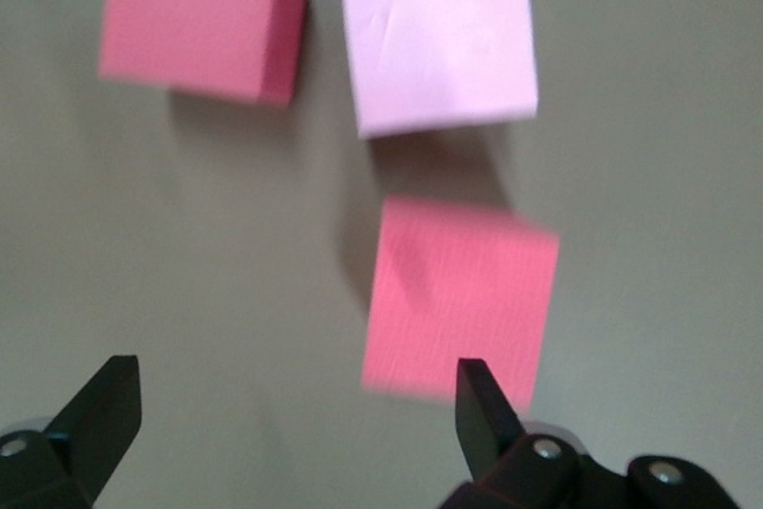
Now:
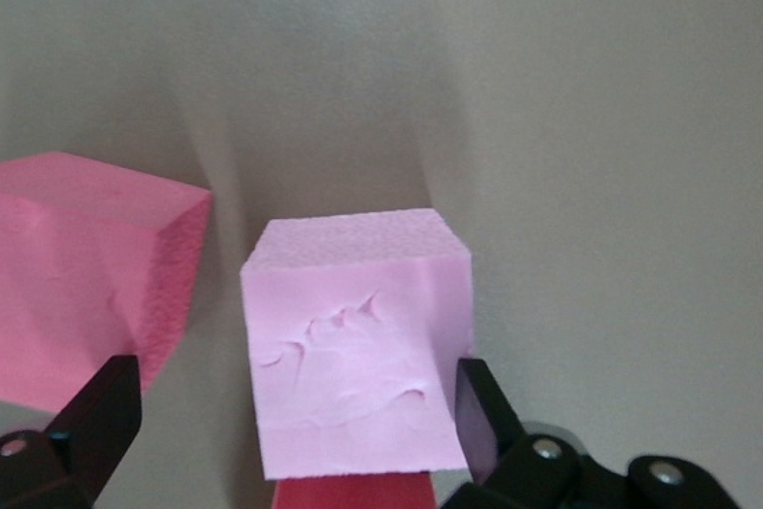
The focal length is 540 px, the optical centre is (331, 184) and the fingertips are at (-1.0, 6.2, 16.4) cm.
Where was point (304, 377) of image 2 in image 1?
[390, 34]
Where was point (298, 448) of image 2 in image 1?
[389, 98]
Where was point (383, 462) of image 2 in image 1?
[459, 107]
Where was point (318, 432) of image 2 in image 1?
[403, 83]
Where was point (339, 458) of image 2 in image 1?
[421, 105]
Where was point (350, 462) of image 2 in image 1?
[431, 108]
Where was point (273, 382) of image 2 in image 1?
[367, 40]
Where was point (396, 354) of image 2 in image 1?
[465, 9]
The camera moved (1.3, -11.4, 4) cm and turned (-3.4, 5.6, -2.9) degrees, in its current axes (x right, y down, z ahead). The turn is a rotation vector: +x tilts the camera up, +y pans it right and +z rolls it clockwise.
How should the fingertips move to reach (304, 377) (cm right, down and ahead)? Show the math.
Match in image 1: (390, 34)
Lens distortion: small
With the camera's turn undone = (390, 34) rotated by (3.4, -5.6, 2.9) degrees = (346, 2)
Shift in y = 2 - 377 = -375 px
Pixels from centre = 2 - 184 = -182 px
Depth = (focal length * move down - pixels from centre * move ahead) / shift = (540 * (-11.4) - (-182) * 4) / (-375) = (-6156 - (-728)) / (-375) = -5428 / (-375) = 14.5 cm
Right of the camera = (x - centre x) * depth / focal length = (304 - 331) * 14.5 / 540 = -0.7 cm
Down from the camera = (y - centre y) * depth / focal length = (377 - 184) * 14.5 / 540 = 5.2 cm
From the fingertips = (right, down, depth) - fingertips = (-0.7, 5.2, 14.5) - (-1.0, 6.2, 16.4) = (0.3, -1.0, -1.9) cm
Between the fingers? maybe
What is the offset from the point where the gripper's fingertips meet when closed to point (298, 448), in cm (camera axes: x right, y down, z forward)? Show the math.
Match in image 1: (389, 98)
Lens distortion: small
With the camera's turn undone = (389, 98) rotated by (3.4, -5.6, 2.9) degrees = (341, 67)
Shift in y = 67 - 448 = -381 px
Pixels from centre = 67 - 184 = -117 px
Depth = (focal length * move down - pixels from centre * move ahead) / shift = (540 * (-11.4) - (-117) * 4) / (-381) = (-6156 - (-468)) / (-381) = -5688 / (-381) = 14.9 cm
Right of the camera = (x - centre x) * depth / focal length = (298 - 331) * 14.9 / 540 = -0.9 cm
Down from the camera = (y - centre y) * depth / focal length = (448 - 184) * 14.9 / 540 = 7.3 cm
From the fingertips = (right, down, depth) - fingertips = (-0.9, 7.3, 14.9) - (-1.0, 6.2, 16.4) = (0.1, 1.1, -1.5) cm
Between the fingers? yes
